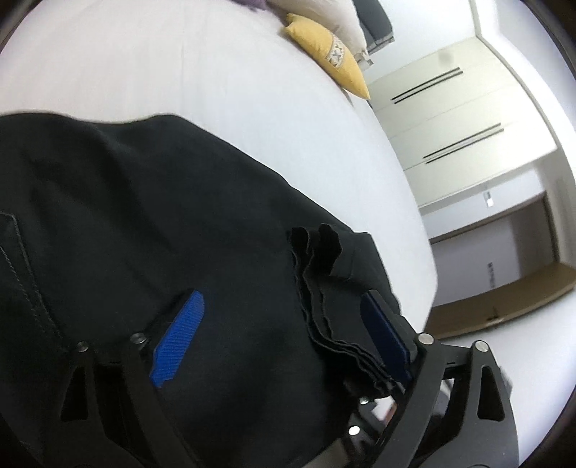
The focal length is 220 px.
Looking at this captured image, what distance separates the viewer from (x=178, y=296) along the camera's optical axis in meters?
0.115

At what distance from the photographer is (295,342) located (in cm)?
15.7

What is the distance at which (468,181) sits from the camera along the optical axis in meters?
1.959

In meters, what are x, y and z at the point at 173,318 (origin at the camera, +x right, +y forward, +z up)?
(-0.048, 0.085, -0.037)

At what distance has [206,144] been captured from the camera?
0.548ft

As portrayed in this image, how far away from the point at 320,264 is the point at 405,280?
0.451 meters

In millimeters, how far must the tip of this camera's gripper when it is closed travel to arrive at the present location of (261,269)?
42

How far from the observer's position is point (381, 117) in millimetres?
2391

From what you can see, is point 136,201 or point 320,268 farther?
point 320,268

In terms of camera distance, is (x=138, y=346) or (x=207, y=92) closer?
(x=138, y=346)

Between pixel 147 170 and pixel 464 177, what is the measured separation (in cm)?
302.5

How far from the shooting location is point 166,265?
11.9 centimetres

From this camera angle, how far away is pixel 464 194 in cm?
204.7

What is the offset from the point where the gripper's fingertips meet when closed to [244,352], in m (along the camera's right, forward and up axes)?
(-0.025, 0.003, -0.045)

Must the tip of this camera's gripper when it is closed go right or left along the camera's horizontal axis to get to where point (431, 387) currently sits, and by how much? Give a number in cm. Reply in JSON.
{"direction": "right", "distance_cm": 4.5}

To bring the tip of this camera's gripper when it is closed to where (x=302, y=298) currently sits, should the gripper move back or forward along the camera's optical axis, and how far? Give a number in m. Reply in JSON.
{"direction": "forward", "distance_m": 0.050}

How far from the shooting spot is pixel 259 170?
0.660ft

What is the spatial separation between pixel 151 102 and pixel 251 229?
0.142m

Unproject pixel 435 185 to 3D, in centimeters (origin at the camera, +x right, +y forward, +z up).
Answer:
(189.5, 226.0, 60.2)

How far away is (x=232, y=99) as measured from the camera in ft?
0.728

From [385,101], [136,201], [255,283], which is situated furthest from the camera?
[385,101]

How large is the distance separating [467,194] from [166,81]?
3050 millimetres

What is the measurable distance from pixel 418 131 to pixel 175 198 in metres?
2.971

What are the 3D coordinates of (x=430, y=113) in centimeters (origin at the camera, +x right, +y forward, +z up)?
(181.7, 199.0, 148.9)

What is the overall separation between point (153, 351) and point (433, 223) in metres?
3.064

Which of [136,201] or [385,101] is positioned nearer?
[136,201]

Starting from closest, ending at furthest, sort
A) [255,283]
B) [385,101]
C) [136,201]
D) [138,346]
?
[138,346] → [136,201] → [255,283] → [385,101]
